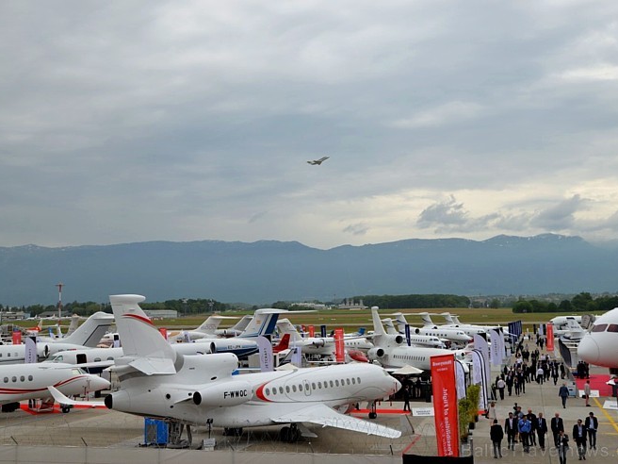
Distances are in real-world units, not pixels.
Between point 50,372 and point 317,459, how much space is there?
21441 millimetres

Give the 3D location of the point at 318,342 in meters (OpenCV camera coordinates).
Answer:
(0.90, 10.05, 61.18)

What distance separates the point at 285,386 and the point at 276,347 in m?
38.4

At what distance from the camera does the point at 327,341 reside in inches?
2426

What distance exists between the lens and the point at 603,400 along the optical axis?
35.8 meters

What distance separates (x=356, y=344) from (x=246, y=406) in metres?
37.1

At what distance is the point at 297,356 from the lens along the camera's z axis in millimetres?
46027

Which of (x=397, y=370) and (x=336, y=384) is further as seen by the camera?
(x=397, y=370)

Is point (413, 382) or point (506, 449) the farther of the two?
point (413, 382)

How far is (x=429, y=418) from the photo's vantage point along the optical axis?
1228 inches

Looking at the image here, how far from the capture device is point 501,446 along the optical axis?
24378mm

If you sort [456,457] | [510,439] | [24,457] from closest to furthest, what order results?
[456,457] < [24,457] < [510,439]

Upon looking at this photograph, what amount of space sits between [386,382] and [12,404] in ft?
64.9

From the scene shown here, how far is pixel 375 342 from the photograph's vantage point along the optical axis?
5218 centimetres

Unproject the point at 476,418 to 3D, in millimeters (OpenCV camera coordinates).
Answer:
(7102, 7909, 28518)

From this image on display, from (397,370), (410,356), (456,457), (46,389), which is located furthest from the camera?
(410,356)

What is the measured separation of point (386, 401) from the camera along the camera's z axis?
37.2 m

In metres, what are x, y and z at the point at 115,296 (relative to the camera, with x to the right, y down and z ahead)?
(-6.66, 2.23, 23.39)

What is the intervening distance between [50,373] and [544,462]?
2362cm

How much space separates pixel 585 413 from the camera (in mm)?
31495

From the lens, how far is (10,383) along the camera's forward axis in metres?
32.3

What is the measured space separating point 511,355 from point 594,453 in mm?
43203
